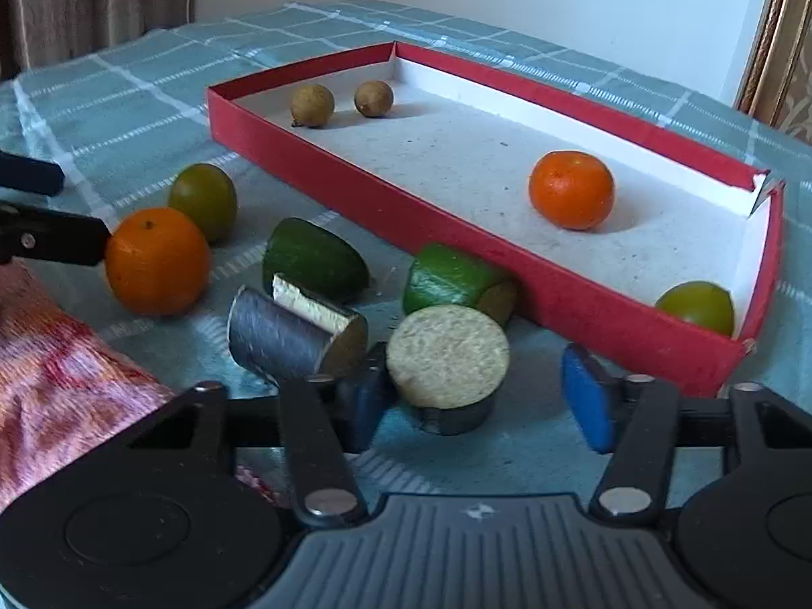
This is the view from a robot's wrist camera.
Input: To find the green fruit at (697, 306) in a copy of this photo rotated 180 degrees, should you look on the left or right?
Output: Left
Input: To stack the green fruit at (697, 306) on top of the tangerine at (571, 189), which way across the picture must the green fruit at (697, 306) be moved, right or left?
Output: Left
